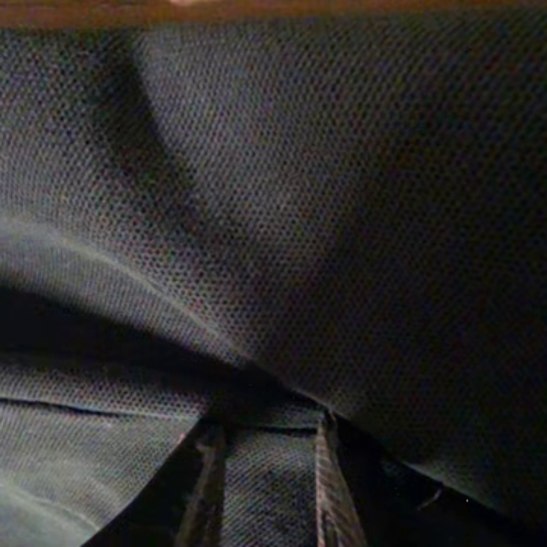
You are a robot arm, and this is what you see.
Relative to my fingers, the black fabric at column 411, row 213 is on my right.
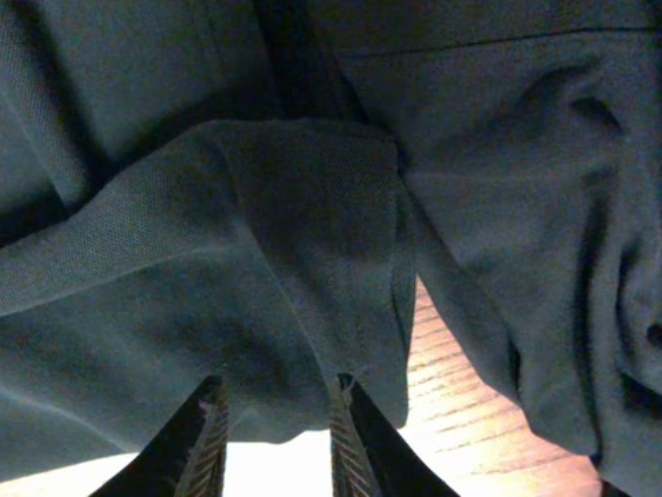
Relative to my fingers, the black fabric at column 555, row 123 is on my right.
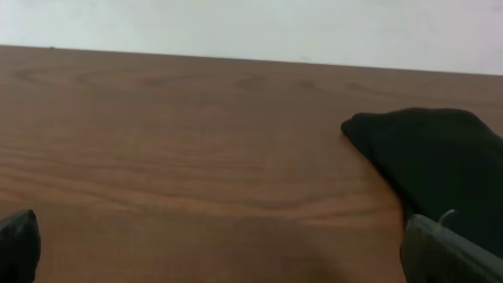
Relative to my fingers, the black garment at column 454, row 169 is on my right.
